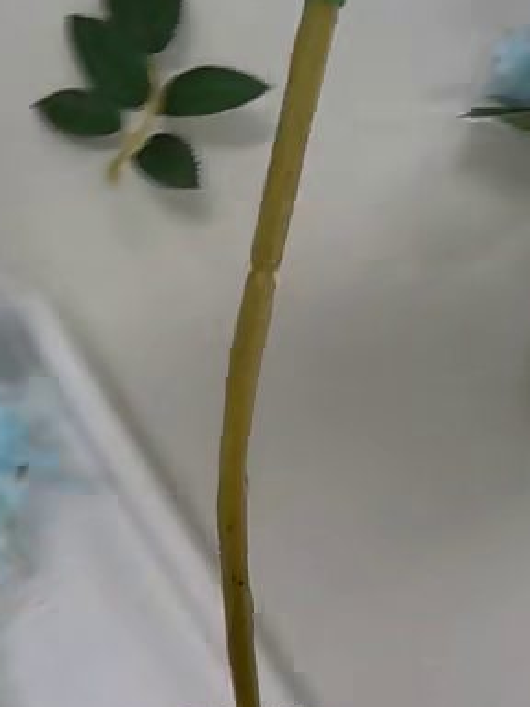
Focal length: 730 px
Input: I want to know how far point (89, 431) is from the camera. Report lengths in millimetres. Answer in JSON.
Output: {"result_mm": 326}
Input: Looking at this photo, would you say point (30, 317) is nearer to the camera than point (486, 698)? Answer in JSON.
Output: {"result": true}
Input: From this vantage point, how far off is point (459, 185) (millimetres)? Answer in JSON.
Output: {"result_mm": 436}
